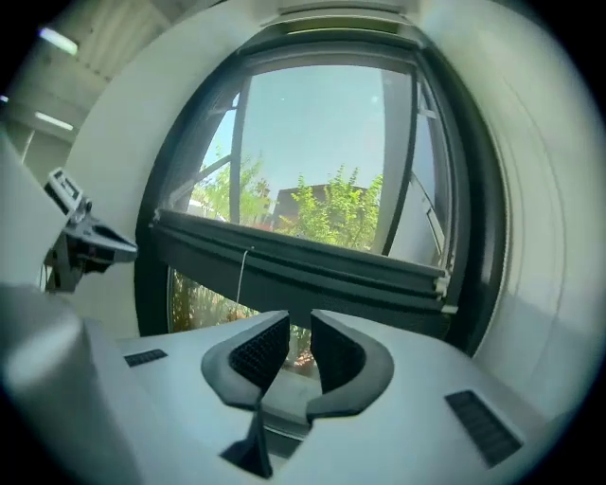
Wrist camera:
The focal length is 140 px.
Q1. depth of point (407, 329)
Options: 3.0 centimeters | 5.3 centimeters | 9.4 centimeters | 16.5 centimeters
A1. 16.5 centimeters

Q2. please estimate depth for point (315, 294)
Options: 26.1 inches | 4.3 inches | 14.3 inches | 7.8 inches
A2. 7.8 inches

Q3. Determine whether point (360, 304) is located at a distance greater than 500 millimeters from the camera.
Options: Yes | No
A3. No

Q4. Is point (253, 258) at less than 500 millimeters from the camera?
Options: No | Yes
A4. Yes

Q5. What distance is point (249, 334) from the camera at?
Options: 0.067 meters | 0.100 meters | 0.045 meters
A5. 0.067 meters

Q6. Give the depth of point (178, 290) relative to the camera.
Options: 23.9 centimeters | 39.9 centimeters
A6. 39.9 centimeters

